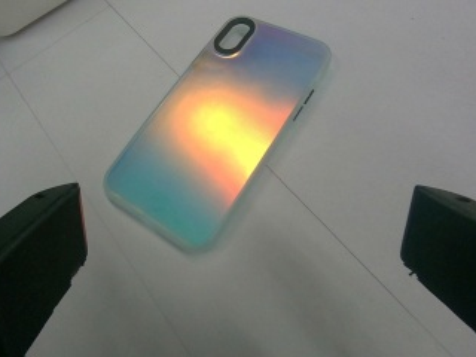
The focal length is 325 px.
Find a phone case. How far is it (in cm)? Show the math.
Position in the image: (218, 134)
Endpoints: (148, 227), (280, 29)
Size in pixels = sqrt((280 - 148)^2 + (227 - 29)^2) = 238 px
Real size ≈ 14.6 cm
Depth = focal length * real size / size in pixels = 325 * 14.6 / 238 = 19.9 cm
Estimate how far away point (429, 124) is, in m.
0.178
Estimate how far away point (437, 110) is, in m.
0.181
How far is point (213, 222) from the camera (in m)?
0.166
